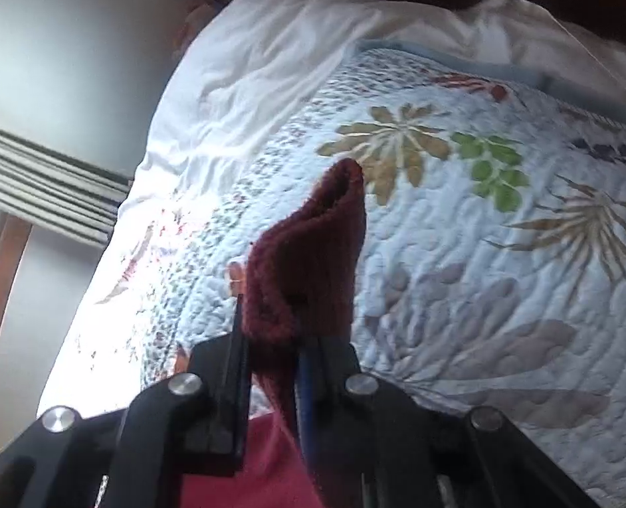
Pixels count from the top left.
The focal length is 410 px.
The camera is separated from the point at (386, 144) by 34cm.
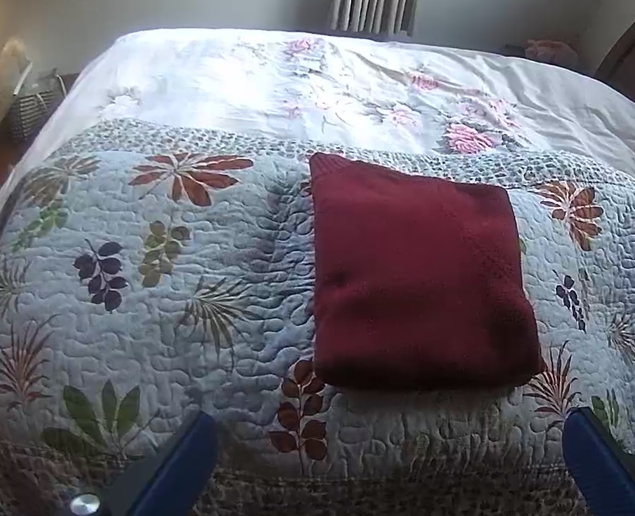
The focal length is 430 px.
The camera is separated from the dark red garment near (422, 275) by 46cm.
